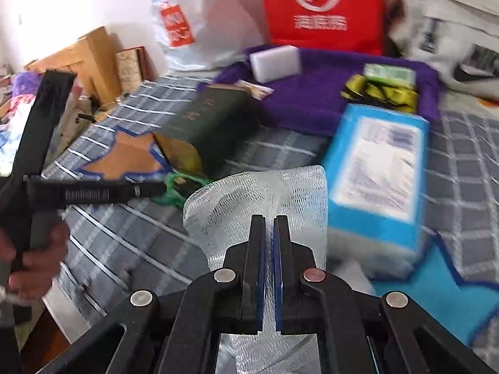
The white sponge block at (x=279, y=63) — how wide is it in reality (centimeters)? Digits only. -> 5.5
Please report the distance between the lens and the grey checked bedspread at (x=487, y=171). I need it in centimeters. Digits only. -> 24.0
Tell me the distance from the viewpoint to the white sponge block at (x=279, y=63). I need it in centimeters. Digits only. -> 44.9
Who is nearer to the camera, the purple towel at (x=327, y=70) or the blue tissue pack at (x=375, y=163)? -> blue tissue pack
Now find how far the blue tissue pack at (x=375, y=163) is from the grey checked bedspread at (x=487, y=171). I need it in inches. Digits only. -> 6.9
